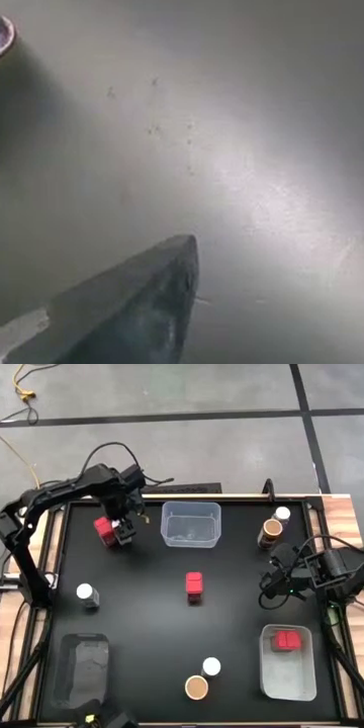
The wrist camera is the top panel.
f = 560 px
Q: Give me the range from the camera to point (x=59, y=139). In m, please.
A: Around 0.271m.
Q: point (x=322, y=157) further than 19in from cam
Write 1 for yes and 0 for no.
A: 0
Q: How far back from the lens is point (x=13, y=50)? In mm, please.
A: Around 288mm.
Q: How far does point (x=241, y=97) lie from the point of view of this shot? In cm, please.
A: Around 26.4cm.
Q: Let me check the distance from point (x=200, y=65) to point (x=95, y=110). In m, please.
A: Around 0.053m.
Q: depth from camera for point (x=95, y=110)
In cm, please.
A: Around 27.3cm.
